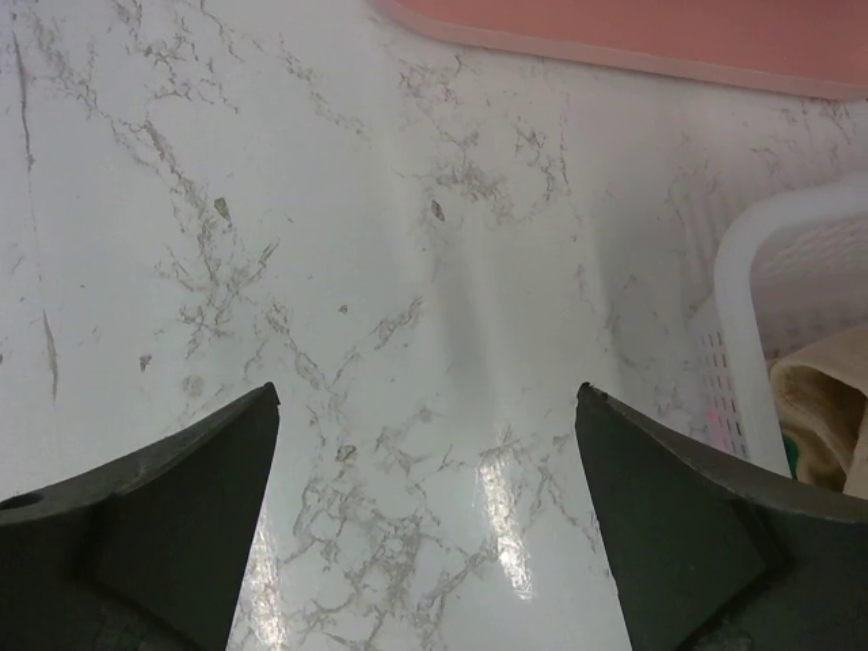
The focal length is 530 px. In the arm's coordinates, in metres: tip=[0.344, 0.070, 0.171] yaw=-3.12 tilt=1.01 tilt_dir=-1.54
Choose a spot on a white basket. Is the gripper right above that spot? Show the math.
White basket: pixel (791, 265)
Spot straight below the gripper: (430, 402)
Error right in the image ≈ 0.180 m
Error up in the image ≈ 0.066 m
Image right, in the arm's axes = (cos(yaw), sin(yaw)) = (cos(-3.12), sin(-3.12)) = (-1.000, -0.022)
Image up, in the arm's axes = (-sin(yaw), cos(yaw)) = (0.022, -1.000)
Move = error right * image right + error up * image up = 0.180 * (-1.000, -0.022) + 0.066 * (0.022, -1.000) = (-0.179, -0.070) m
New position = tip + move = (0.344, 0.070) + (-0.179, -0.070) = (0.165, 0.000) m
Length of the move = sqrt((-0.179)^2 + (-0.070)^2) = 0.192 m
Lined up (within 0.02 m)? 0.192 >= 0.02, so no
